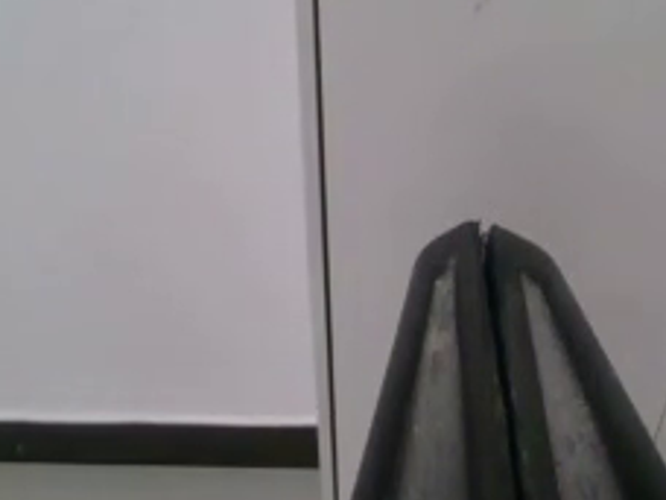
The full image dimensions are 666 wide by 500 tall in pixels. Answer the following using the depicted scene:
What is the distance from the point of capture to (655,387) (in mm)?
657

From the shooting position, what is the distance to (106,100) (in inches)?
33.42

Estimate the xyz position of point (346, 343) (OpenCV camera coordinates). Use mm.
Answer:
(9, 61, 626)

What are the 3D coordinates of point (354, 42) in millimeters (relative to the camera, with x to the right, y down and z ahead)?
(12, -105, 494)

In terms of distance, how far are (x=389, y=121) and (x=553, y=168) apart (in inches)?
3.91

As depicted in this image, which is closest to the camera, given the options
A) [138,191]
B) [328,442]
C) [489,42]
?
[489,42]

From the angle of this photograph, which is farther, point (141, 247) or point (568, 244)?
point (141, 247)

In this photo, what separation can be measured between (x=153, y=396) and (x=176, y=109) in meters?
0.37

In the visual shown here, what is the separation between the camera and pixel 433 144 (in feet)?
1.75

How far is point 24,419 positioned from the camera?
3.635 ft

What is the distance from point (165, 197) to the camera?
0.91m

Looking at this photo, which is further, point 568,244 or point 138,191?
point 138,191

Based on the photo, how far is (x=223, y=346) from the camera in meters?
1.03

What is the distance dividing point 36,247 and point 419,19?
1.925 ft

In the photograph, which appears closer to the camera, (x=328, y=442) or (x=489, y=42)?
(x=489, y=42)

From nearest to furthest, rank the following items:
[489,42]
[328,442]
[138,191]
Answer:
1. [489,42]
2. [328,442]
3. [138,191]

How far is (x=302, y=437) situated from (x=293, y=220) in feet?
1.00

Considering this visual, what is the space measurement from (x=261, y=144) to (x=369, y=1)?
1.294 feet

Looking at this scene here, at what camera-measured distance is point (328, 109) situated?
0.52 m

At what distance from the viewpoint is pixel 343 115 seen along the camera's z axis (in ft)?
1.71

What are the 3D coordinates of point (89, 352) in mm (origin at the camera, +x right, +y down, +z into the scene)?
(-260, 110, 1044)

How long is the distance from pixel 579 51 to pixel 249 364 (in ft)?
2.06

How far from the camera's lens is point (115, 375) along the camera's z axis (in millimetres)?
1065
